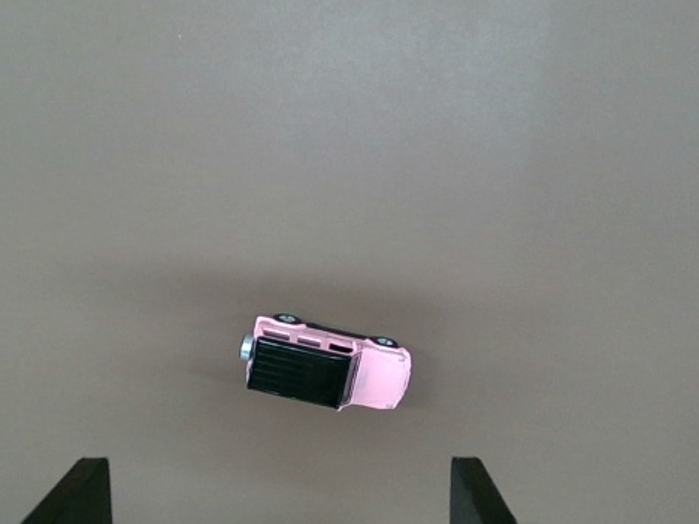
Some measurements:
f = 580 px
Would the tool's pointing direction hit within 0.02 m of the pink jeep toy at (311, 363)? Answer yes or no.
No
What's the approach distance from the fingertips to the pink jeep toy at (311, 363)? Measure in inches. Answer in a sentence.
Measured along the approach axis, the fingertips are short of the pink jeep toy at (311, 363) by 9.8 in.
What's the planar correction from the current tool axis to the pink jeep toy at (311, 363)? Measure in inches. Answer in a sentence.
In gripper coordinates, pointing the fingers straight at the pink jeep toy at (311, 363) calls for a shift of 0.2 in to the right and 1.6 in down.
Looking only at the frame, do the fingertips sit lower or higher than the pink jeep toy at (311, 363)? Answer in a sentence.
The fingertips are lower in the frame.
